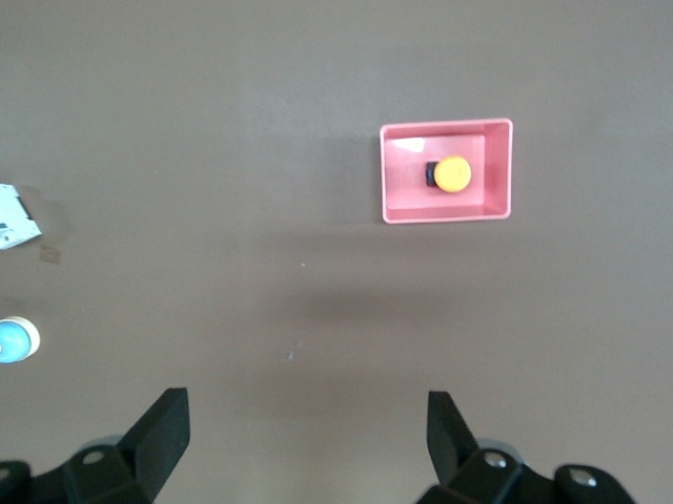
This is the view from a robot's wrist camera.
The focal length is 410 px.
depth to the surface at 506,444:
60 centimetres
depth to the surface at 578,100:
50 centimetres
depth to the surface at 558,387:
58 centimetres
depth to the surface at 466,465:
10 centimetres
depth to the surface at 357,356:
58 centimetres
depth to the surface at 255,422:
60 centimetres
